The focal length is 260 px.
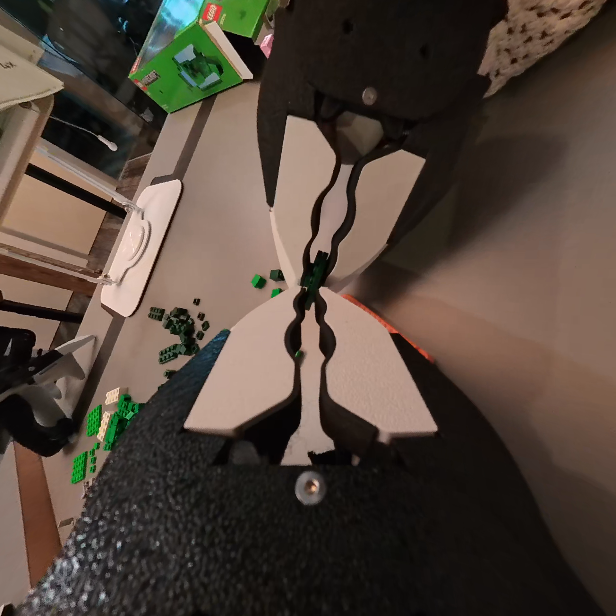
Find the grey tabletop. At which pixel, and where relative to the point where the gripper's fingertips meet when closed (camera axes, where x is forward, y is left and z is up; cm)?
(216, 206), offset (18.0, 11.4, 11.8)

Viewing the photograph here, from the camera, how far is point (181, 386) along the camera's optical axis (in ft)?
0.24

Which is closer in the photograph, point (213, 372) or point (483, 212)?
point (213, 372)

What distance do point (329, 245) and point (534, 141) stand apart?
0.13 metres

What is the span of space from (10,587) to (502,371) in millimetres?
569

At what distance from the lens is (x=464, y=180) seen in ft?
0.52

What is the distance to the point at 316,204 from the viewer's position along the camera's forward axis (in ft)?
0.43

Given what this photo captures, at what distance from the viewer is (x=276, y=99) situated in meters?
0.11

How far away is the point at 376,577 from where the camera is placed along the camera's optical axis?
4.0 centimetres

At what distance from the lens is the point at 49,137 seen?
2.68 m

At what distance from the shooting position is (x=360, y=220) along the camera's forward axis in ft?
0.43

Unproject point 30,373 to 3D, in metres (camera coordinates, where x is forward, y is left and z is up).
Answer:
(0.359, 0.385, -0.091)

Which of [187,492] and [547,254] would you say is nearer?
[187,492]

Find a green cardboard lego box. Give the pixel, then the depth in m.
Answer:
(186, 66), 0.377 m

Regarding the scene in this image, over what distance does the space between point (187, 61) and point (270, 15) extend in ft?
0.46

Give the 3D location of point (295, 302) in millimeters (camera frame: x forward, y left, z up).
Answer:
(114, 6, 2)

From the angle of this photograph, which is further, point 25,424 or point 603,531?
point 25,424

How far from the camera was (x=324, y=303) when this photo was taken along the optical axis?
113 millimetres

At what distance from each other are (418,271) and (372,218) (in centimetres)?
5.4
